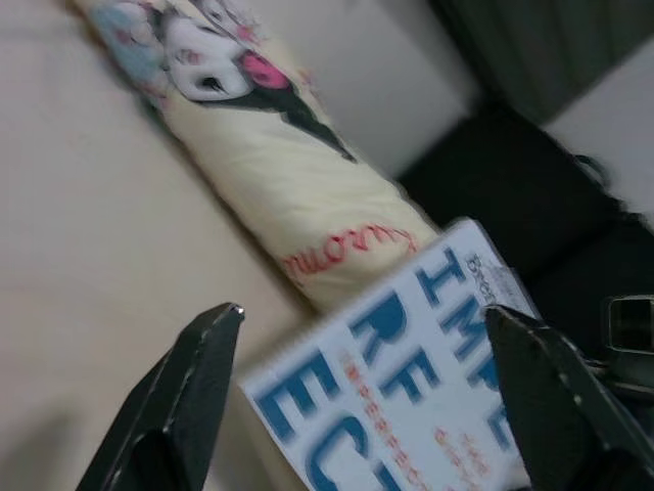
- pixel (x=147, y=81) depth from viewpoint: 34.6 cm
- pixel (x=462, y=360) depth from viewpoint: 25.4 cm
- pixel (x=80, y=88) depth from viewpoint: 29.9 cm
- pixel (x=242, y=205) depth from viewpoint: 33.2 cm
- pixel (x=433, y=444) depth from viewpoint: 22.4 cm
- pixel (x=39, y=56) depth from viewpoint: 28.9 cm
